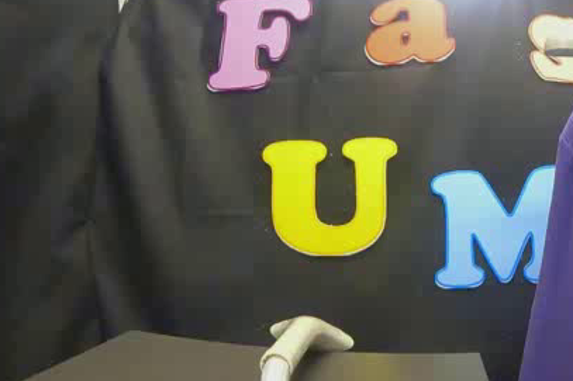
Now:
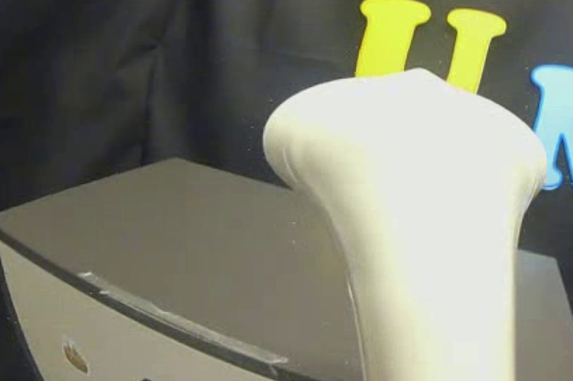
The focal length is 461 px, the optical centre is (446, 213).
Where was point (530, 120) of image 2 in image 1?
[440, 229]
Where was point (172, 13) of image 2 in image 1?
[97, 181]
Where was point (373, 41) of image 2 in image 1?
[281, 188]
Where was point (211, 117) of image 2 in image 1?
[154, 287]
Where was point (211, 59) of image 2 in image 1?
[142, 222]
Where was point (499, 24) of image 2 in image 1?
[389, 146]
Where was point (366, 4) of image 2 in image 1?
[267, 153]
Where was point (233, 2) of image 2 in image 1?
[148, 165]
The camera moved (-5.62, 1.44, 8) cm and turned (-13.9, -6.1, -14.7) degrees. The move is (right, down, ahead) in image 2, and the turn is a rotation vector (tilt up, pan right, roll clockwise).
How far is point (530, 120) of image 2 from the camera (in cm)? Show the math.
In image 1: (440, 229)
Lens distortion: too large to triangulate
Depth by eye: about 94.3 cm
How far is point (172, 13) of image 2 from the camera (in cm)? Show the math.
In image 1: (97, 181)
Lens distortion: too large to triangulate
Depth by eye: about 84.3 cm
